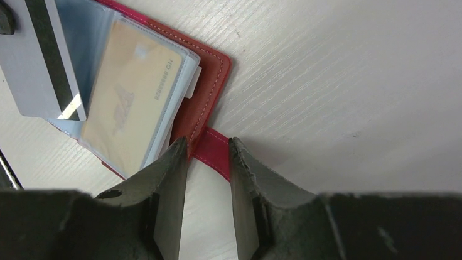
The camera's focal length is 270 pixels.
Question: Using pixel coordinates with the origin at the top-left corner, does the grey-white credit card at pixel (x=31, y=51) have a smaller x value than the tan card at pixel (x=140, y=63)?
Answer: yes

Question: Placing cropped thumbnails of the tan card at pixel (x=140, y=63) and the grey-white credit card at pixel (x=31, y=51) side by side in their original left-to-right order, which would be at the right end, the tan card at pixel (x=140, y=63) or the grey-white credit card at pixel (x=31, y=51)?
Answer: the tan card

